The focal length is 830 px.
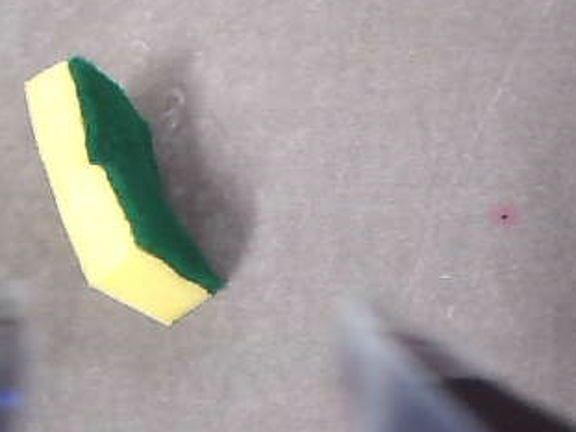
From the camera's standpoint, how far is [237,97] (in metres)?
0.39

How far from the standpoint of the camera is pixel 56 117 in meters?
0.33

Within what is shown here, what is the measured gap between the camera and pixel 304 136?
1.233 ft

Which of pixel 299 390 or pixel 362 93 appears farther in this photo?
pixel 362 93

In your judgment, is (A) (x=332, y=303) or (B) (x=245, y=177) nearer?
(A) (x=332, y=303)

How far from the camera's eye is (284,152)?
37.5cm

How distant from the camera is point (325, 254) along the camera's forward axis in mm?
354

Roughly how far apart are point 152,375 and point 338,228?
9.9 centimetres

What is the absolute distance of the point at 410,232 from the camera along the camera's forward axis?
348 mm

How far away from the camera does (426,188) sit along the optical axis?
1.161 ft

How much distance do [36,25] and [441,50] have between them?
0.22 meters

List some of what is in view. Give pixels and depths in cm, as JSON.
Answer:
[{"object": "yellow sponge", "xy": [113, 188], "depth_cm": 31.2}]

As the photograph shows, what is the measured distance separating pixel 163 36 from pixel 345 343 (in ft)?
0.60

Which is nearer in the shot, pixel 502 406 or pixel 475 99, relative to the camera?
pixel 502 406

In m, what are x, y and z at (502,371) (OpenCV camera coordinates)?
(0.077, 0.056, 0.322)

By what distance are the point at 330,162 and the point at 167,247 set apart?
8.6cm

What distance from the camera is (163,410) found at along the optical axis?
34.6 centimetres

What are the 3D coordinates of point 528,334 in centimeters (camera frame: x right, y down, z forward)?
(8.7, 4.3, 32.4)
